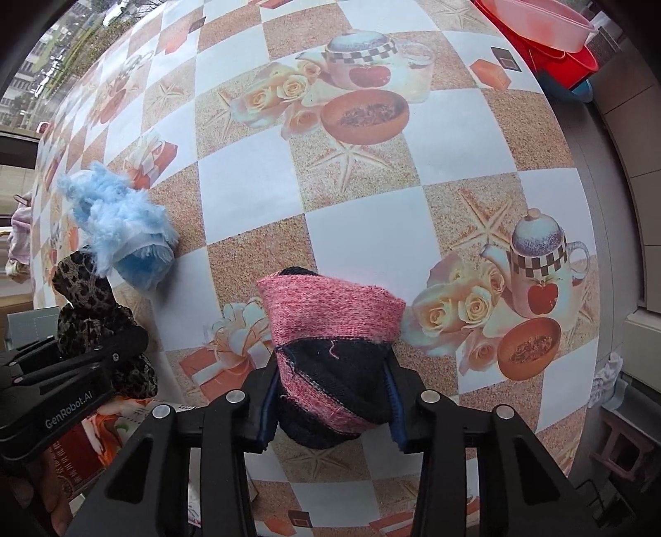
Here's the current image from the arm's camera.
**Depth estimate for the bench near (351, 231), please. Report lengths in cm. Round it. Return JSON.**
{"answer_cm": 13}

**Tell me the distance from the viewpoint to the point at (185, 373). Report lengths in cm. Round it. Return JSON.**
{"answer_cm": 16}

**How far back from the lens is the point at (235, 233) in cm? Round it. Return JSON.**
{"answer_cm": 14}

**Is the point at (341, 457) nearer than 6 cm to the camera or not? Return JSON.**
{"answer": false}

